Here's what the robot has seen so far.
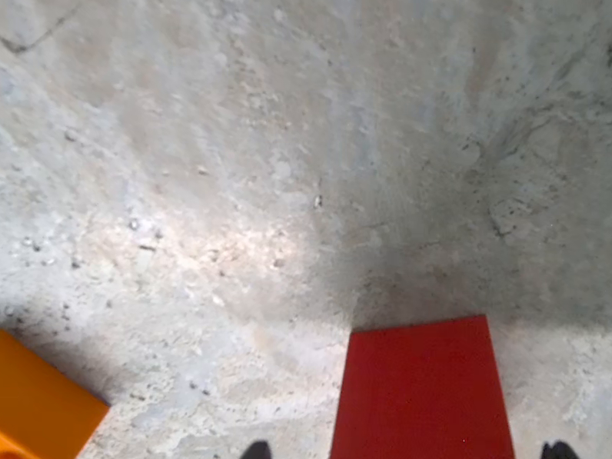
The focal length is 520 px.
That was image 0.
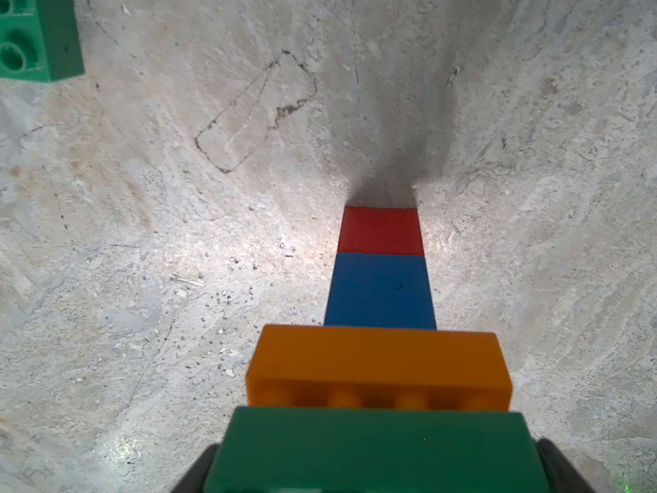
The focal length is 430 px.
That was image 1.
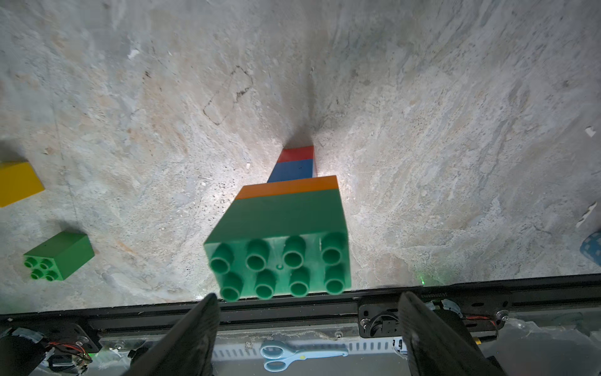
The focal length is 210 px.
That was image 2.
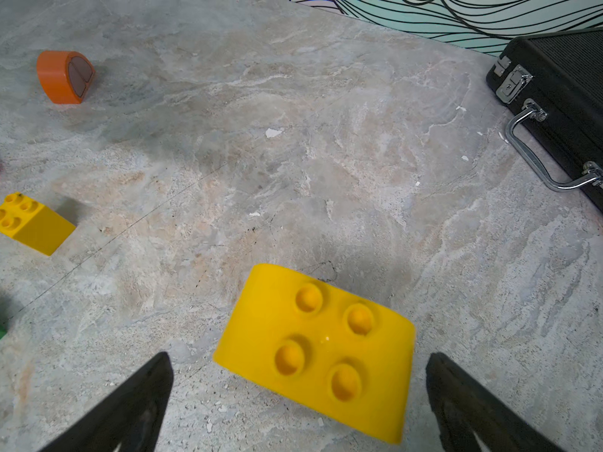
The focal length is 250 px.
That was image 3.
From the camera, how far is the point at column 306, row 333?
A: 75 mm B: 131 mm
A
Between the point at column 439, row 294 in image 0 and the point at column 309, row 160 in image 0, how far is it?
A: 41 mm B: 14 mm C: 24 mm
A
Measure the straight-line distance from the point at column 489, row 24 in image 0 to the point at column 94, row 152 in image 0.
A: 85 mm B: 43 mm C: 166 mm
A
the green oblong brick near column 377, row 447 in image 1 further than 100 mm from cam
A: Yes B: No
B
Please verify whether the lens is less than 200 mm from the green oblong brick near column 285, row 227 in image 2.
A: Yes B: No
A
